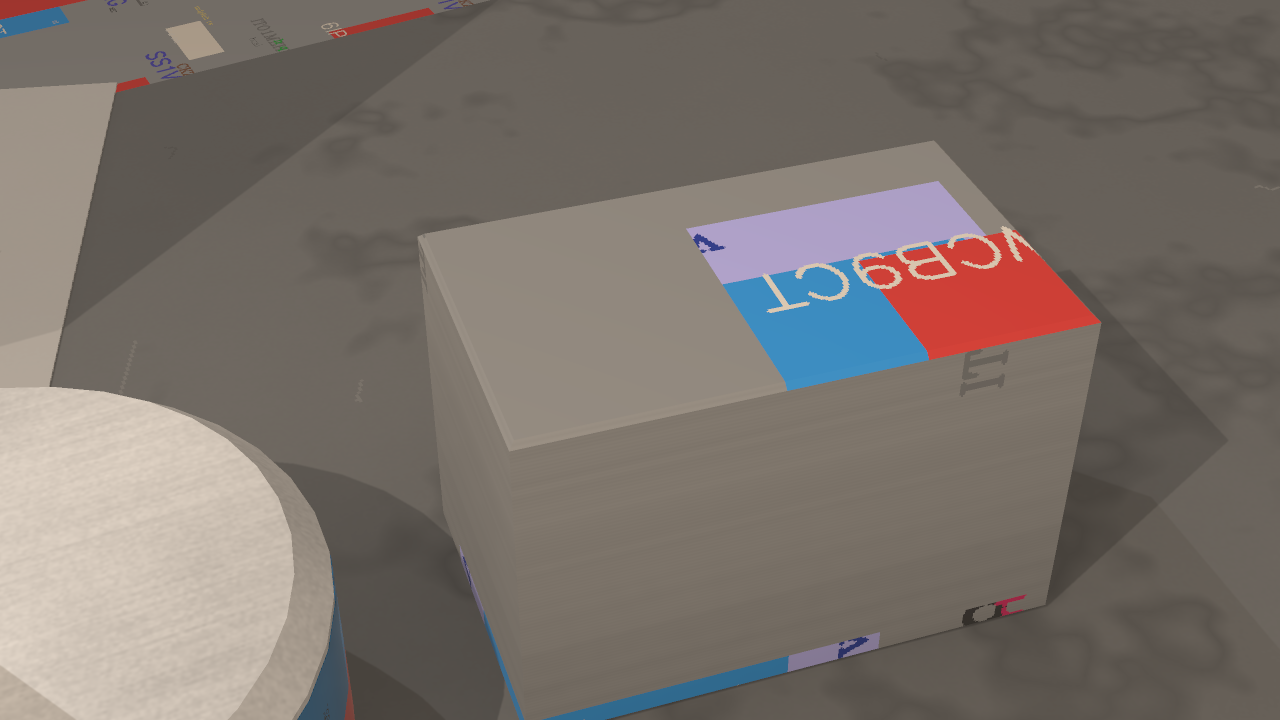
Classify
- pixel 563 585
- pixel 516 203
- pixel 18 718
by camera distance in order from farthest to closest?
pixel 516 203
pixel 563 585
pixel 18 718

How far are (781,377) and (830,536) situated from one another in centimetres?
2.7

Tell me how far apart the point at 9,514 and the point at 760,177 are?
0.105 metres

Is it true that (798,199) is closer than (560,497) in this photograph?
No

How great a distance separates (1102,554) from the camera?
25.2cm

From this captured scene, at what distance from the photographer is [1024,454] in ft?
0.730

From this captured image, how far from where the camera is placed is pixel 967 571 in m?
0.233

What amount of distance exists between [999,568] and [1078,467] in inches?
1.52

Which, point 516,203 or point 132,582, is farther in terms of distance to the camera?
point 516,203

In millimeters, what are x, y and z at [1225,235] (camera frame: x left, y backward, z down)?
(-105, -316, -22)

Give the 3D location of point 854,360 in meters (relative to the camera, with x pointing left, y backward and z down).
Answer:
(-0.025, -0.206, 0.000)

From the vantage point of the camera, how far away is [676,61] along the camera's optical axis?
14.48 inches

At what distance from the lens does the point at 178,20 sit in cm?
206.7

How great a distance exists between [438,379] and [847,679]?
0.067 m

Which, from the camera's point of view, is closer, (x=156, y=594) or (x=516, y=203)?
(x=156, y=594)

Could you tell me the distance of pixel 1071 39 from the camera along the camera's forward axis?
37.5 cm

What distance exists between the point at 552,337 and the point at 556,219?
26 mm

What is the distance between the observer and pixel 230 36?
203.5cm

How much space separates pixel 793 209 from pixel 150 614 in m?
0.096

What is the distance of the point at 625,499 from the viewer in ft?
0.670

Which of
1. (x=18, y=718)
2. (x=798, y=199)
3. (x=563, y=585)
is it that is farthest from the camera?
(x=798, y=199)

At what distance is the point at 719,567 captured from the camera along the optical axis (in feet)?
0.710

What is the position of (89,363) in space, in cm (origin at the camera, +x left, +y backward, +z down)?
(9.0, -28.7, 0.1)
